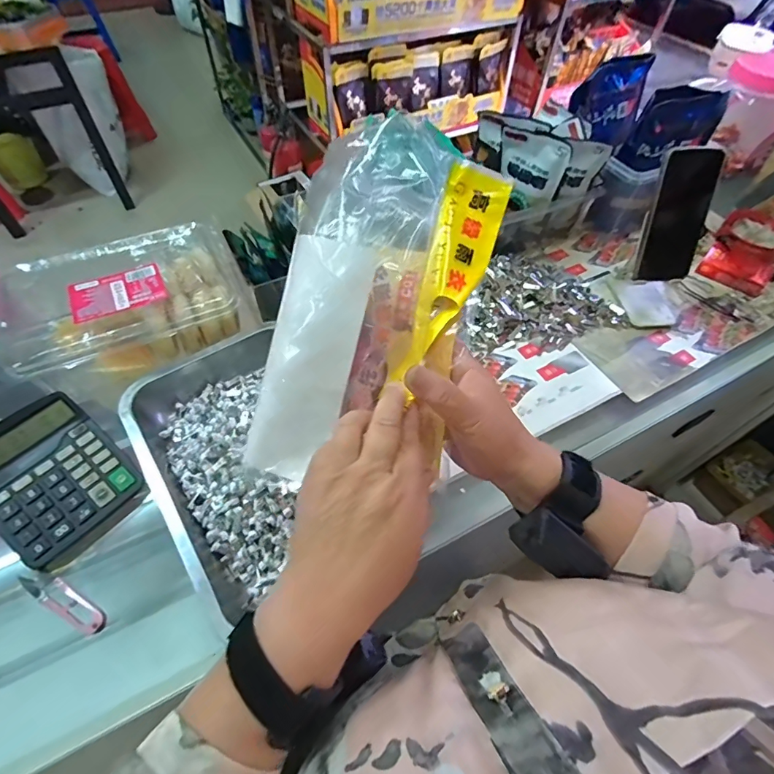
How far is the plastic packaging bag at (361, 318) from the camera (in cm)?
33.1
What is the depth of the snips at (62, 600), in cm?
38.3
